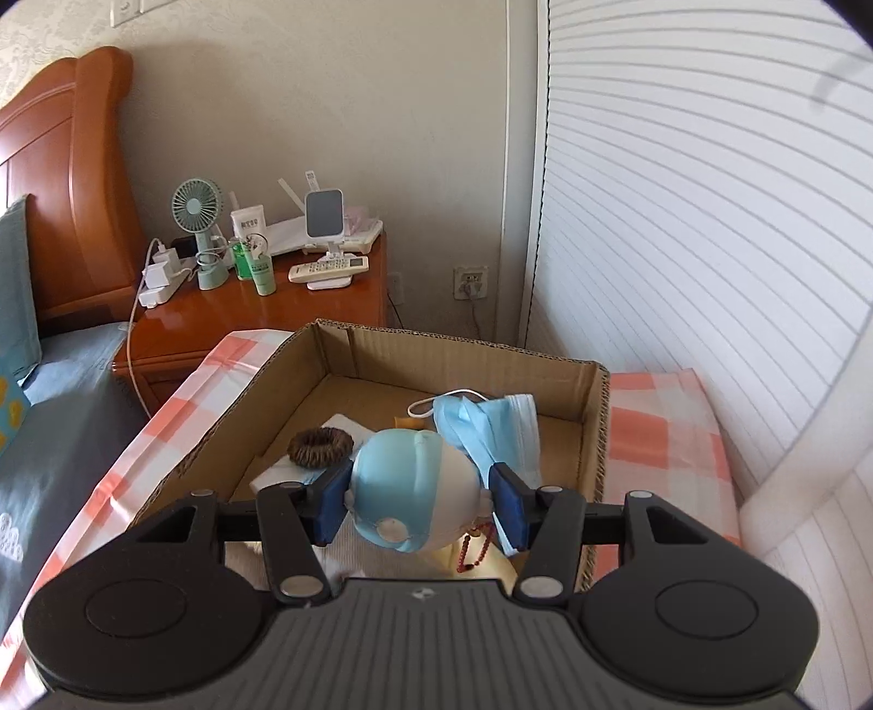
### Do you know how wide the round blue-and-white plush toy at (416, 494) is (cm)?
Close to 4.0 cm.

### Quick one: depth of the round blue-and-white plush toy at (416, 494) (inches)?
About 4.4 in.

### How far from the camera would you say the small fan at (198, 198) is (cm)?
60.6 cm or so.

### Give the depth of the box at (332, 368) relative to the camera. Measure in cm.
It's about 38.2 cm away.

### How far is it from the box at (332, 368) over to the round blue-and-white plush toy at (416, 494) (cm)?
Close to 28.5 cm.

